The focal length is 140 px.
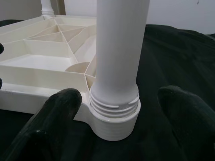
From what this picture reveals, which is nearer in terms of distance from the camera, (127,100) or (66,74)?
(127,100)

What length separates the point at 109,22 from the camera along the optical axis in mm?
89

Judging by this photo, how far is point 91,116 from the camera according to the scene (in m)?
0.142

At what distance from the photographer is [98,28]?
0.321ft

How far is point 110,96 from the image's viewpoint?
0.120m

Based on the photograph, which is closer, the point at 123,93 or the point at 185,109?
the point at 185,109

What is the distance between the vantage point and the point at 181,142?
0.075 m

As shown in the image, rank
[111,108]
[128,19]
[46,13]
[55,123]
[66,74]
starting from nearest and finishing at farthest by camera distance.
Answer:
[55,123] → [128,19] → [111,108] → [66,74] → [46,13]

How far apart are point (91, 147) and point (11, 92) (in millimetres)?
109

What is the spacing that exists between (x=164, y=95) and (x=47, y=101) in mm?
75

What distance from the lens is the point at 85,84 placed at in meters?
0.172

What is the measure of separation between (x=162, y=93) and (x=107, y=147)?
8.8cm

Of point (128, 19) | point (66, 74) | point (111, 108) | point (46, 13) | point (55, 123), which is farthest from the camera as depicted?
point (46, 13)

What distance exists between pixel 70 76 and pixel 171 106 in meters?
0.123

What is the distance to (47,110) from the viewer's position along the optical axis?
0.065m

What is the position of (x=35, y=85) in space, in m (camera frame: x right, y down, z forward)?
(-0.101, 0.010, 0.189)

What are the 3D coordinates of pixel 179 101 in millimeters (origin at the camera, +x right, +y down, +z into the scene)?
(41, 13, 76)

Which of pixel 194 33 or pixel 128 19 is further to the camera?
pixel 194 33

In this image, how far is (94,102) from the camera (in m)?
0.131

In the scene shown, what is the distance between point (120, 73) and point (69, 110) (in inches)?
1.96

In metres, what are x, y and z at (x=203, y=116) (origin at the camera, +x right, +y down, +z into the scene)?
(0.043, 0.017, 0.062)

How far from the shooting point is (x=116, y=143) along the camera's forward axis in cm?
14.8
